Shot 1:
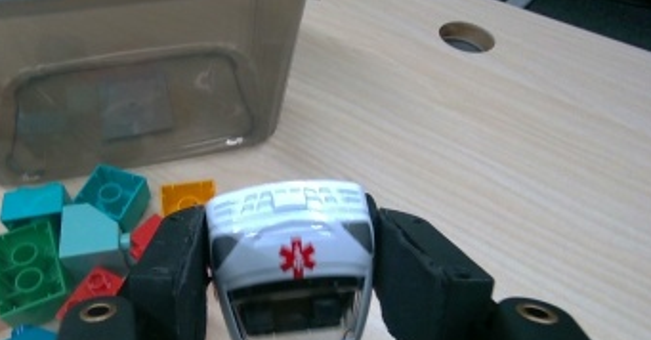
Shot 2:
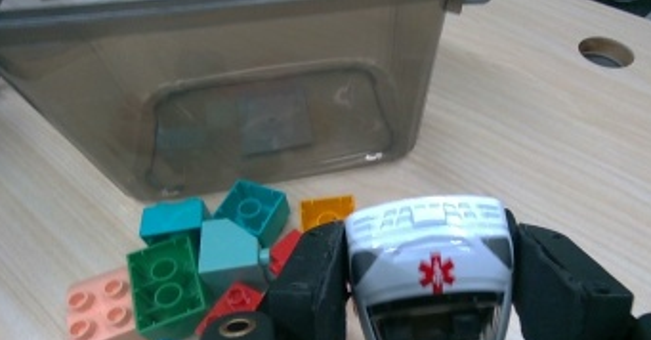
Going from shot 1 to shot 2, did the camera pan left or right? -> Left.
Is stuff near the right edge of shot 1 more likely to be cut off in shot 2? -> Yes.
